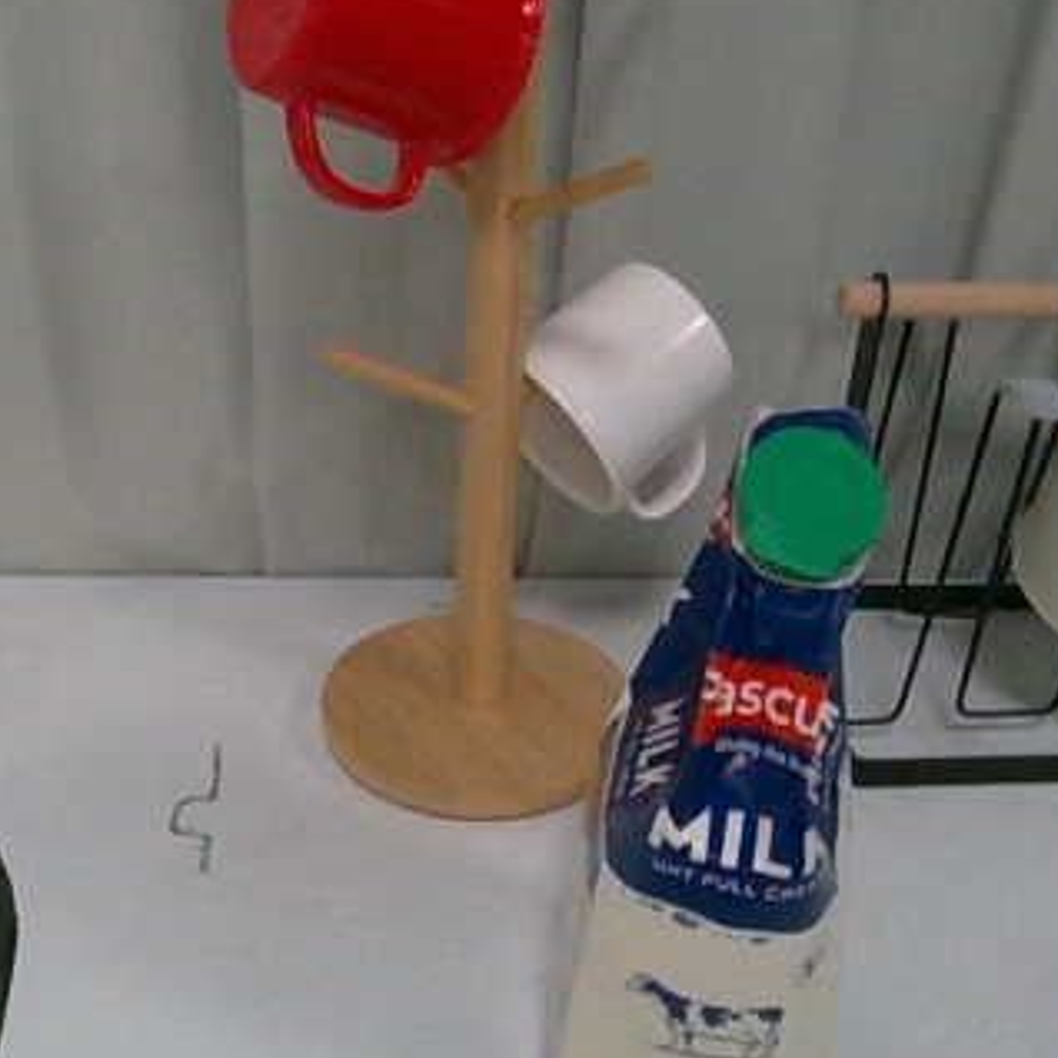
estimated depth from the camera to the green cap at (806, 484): 10.6 in
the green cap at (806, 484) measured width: 1.2 in
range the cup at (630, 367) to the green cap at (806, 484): 8.0 in
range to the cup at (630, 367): 18.3 in
